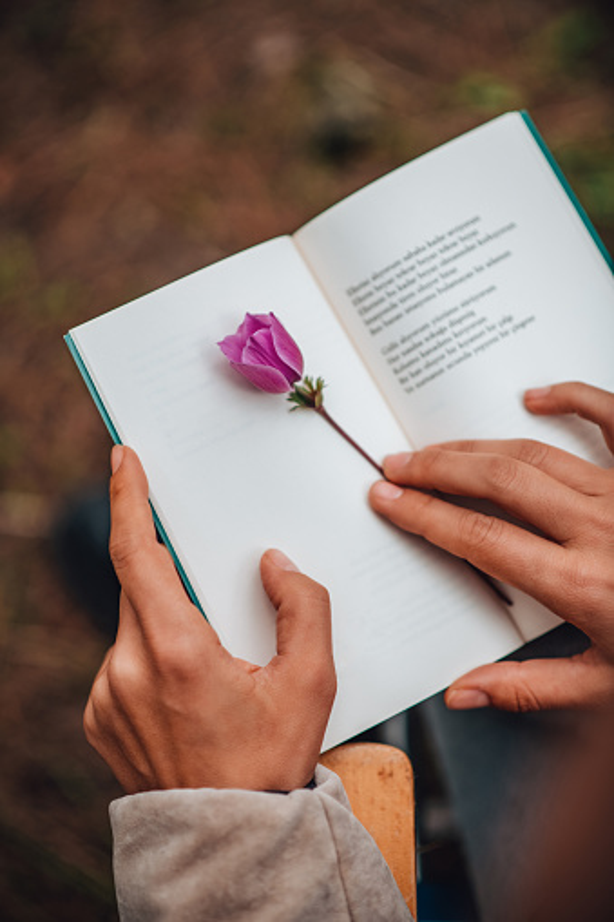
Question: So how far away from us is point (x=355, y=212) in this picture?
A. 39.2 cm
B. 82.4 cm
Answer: A

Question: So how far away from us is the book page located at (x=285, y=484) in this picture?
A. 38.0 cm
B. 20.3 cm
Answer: A

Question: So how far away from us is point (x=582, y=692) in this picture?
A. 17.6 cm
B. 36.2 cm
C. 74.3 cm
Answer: B

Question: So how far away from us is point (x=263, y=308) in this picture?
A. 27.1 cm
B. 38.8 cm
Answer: B

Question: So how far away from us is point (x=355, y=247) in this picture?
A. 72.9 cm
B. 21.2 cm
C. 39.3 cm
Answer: C

